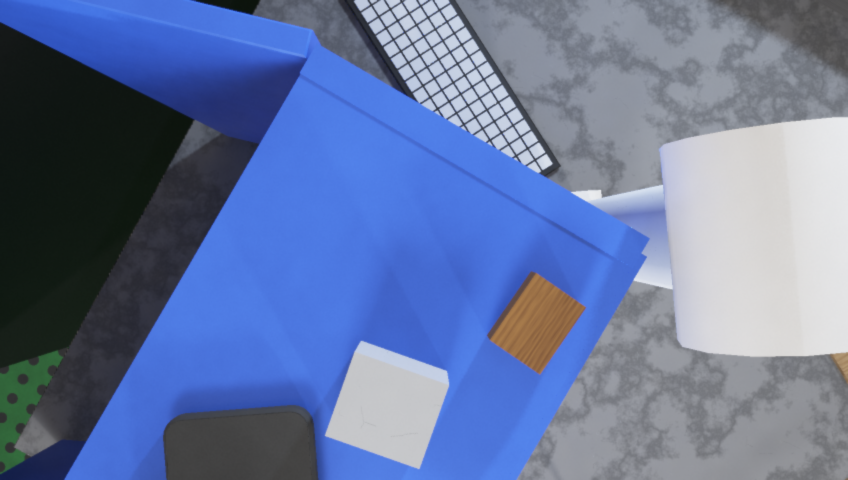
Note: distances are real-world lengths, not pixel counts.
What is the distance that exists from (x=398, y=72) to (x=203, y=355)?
0.70 metres

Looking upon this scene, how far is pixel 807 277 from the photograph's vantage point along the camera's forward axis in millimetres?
291

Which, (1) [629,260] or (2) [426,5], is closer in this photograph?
(1) [629,260]

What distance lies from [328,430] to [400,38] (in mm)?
752

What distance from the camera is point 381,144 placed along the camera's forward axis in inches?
13.27

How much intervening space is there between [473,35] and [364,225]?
2.281 ft

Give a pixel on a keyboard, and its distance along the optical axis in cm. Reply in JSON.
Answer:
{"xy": [452, 73], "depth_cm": 96.4}

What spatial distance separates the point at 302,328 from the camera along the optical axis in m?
0.34

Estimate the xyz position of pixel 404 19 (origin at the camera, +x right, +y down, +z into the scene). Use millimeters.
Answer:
(-27, -307, 964)

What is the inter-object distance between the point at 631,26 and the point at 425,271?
2.542ft

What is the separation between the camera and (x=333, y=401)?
338 millimetres

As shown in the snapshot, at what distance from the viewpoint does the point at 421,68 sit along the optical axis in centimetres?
96.4

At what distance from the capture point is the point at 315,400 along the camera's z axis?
33.8 centimetres

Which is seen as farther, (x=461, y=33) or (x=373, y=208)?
(x=461, y=33)

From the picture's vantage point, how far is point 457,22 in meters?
0.96

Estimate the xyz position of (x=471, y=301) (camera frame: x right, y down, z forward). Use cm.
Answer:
(2.3, 3.0, 33.8)

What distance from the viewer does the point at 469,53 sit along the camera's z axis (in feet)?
3.16

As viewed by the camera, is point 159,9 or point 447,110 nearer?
point 159,9
